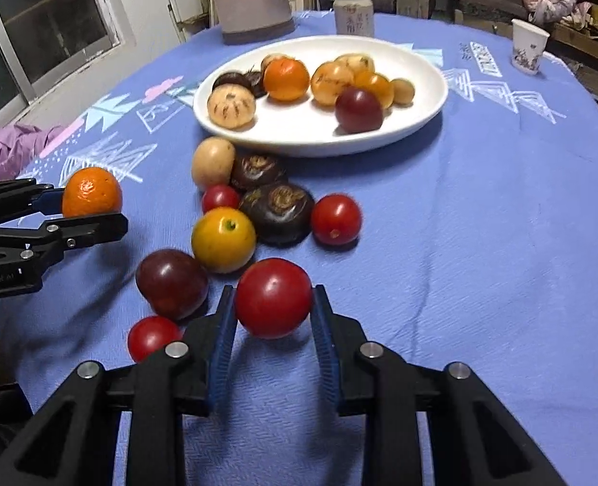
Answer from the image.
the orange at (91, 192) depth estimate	14 centimeters
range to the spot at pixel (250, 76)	28 centimeters
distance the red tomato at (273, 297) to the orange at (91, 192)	13 centimeters
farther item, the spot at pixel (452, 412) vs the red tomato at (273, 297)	the red tomato at (273, 297)
